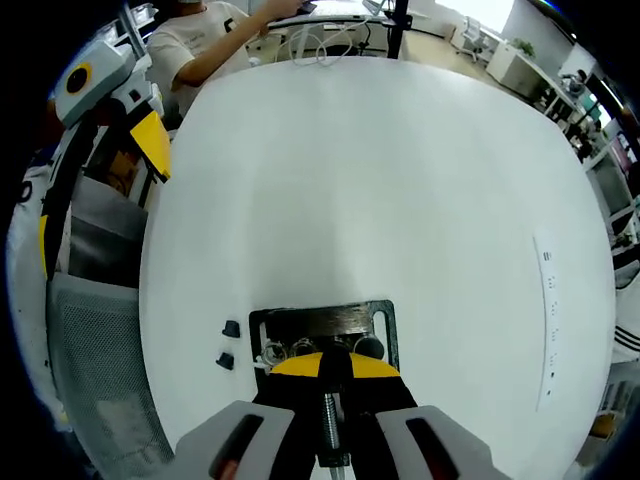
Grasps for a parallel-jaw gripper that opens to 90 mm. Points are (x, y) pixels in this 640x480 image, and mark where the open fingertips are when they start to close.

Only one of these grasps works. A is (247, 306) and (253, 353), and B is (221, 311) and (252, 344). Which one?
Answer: B

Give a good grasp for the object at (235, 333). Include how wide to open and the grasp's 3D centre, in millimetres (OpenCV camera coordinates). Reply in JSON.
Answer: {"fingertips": [[229, 309], [239, 348]], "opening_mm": 40, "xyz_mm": [-96, 75, 188]}

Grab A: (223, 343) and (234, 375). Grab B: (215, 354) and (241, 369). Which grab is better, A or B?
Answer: B

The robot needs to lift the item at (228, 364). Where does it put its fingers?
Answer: [[223, 373], [234, 346]]

